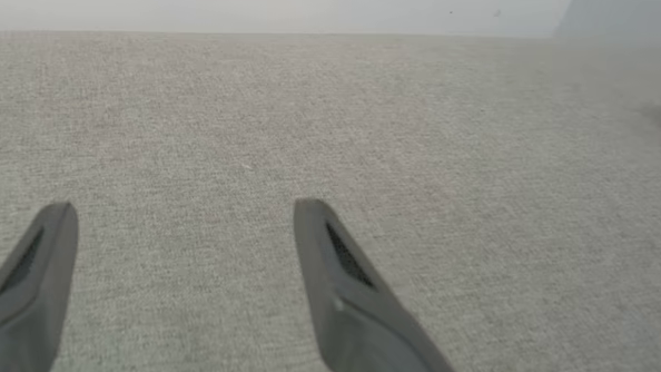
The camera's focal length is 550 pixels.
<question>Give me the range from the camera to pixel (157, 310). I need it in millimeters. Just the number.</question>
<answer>176</answer>
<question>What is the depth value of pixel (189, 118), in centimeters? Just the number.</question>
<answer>26.2</answer>
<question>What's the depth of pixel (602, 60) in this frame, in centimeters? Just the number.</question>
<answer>43.2</answer>
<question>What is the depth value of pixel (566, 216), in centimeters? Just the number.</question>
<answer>27.0</answer>
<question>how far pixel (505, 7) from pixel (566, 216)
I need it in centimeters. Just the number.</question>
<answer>47.3</answer>
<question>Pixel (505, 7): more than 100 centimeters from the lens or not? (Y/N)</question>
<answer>N</answer>
